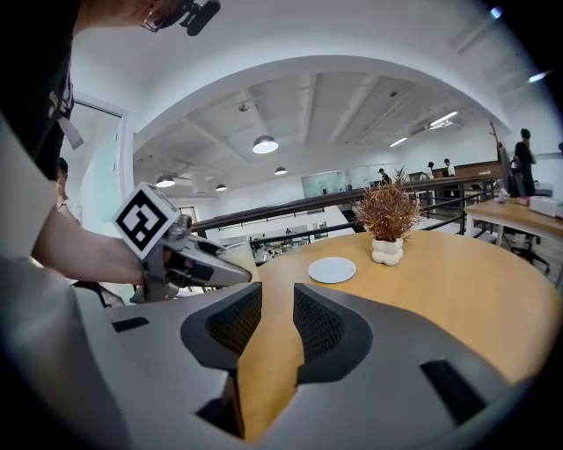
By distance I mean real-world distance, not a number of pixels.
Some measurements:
The distance separating the spot at (349, 185) and the spot at (303, 155) is roughly 256 cm.
The distance separating the spot at (248, 107) and the spot at (171, 140) is roughly 253 cm.
The actual distance between the spot at (204, 259) and the spot at (228, 185) is close to 659 cm.
Of the spot at (314, 111) and the spot at (228, 185), the one sitting further away is the spot at (228, 185).
For the spot at (349, 185) versus the spot at (248, 107), the deeper object is the spot at (349, 185).
The spot at (204, 259) sits 15 cm from the camera.
